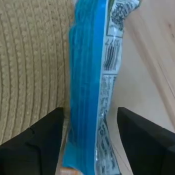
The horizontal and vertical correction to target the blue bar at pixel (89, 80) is 0.1 inches to the left and 1.1 inches up.
